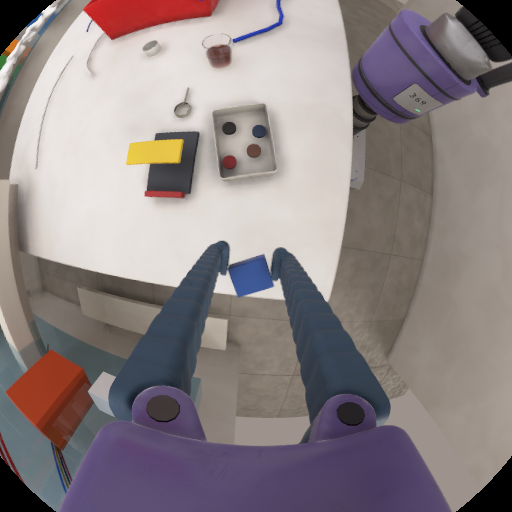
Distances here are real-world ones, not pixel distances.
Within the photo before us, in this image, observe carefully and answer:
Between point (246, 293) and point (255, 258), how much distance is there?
5.6 centimetres

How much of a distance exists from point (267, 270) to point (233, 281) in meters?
0.054

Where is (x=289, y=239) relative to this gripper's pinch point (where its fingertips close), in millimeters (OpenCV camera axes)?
(90, -47, 169)

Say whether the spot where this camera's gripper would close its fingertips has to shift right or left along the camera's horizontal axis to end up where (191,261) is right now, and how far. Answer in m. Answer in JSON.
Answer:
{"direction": "left", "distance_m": 0.155}

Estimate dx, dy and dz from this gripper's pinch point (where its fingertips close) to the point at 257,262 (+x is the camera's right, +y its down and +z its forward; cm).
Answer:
(1.1, 0.3, -1.3)

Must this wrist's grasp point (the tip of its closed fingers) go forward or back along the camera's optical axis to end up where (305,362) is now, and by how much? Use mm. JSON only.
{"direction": "back", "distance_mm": 211}

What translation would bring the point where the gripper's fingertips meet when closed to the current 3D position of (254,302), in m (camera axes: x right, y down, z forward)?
(-0.002, 0.321, 1.048)

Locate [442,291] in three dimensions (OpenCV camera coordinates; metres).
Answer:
(1.506, 0.287, 1.052)

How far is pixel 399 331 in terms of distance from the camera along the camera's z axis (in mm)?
1480

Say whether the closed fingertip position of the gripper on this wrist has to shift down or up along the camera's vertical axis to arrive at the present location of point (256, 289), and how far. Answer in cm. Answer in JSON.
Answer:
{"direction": "down", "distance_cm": 4.5}

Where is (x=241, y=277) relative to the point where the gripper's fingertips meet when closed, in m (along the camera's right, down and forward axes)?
(-0.013, 0.026, -0.009)

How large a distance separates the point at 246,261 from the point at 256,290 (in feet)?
0.156

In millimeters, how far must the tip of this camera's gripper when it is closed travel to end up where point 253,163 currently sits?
256

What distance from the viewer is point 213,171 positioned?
0.431 m

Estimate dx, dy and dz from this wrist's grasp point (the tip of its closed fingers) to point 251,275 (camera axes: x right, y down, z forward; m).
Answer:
(0.002, 0.023, -0.009)

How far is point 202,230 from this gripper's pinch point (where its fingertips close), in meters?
0.212

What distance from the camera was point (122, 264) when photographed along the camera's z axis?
476 mm

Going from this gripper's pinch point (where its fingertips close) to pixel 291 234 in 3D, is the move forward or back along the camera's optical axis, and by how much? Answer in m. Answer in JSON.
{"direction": "forward", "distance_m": 0.167}

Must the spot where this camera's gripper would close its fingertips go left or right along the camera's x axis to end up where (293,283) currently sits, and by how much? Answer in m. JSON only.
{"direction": "right", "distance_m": 0.042}

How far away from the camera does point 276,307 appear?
1.364 metres
